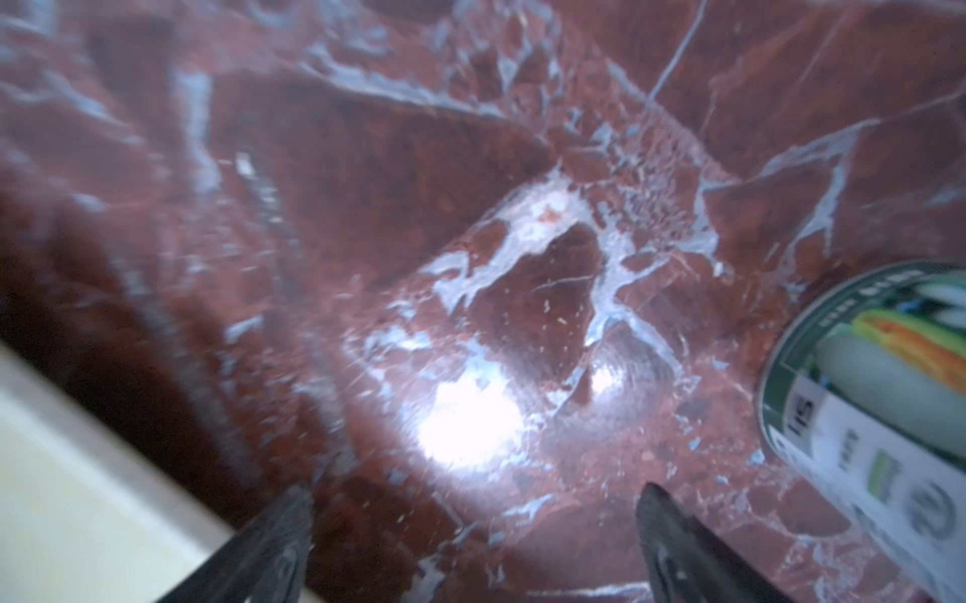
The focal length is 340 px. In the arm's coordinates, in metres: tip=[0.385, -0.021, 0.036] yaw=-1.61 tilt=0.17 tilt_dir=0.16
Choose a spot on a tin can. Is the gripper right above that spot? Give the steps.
Tin can: pixel (863, 382)
Going straight down, the gripper lands at: (477, 428)
Error right in the image ≈ 0.098 m
Error up in the image ≈ 0.034 m
Image right, in the arm's axes = (cos(yaw), sin(yaw)) = (cos(-1.61), sin(-1.61)) = (-0.039, -0.999)
Image up, in the arm's axes = (-sin(yaw), cos(yaw)) = (0.999, -0.039)
Move = error right * image right + error up * image up = 0.098 * (-0.039, -0.999) + 0.034 * (0.999, -0.039) = (0.030, -0.099) m
Goal = tip + move = (0.385, -0.021) + (0.030, -0.099) = (0.415, -0.120) m
Length of the move = sqrt(0.030^2 + (-0.099)^2) = 0.103 m
Lined up (within 0.02 m)? 0.103 >= 0.02, so no
